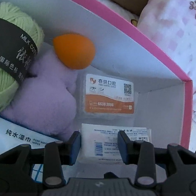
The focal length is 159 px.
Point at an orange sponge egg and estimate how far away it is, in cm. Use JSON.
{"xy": [74, 52], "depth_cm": 17.0}
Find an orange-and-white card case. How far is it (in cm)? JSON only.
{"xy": [109, 97], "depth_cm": 20.8}
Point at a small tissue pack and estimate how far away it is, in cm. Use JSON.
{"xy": [111, 143], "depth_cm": 15.1}
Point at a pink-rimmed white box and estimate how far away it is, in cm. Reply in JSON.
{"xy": [170, 61], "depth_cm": 17.6}
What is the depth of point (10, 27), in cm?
11.6
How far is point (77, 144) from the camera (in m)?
0.129
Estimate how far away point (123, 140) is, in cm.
12.4
